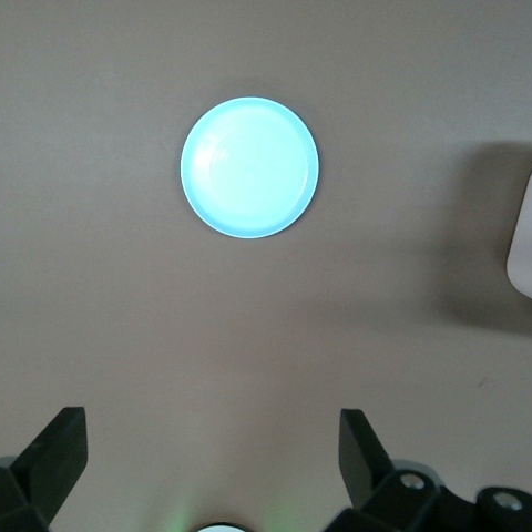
- Is the blue plate's width under 13 centimetres? Answer yes or no.
- No.
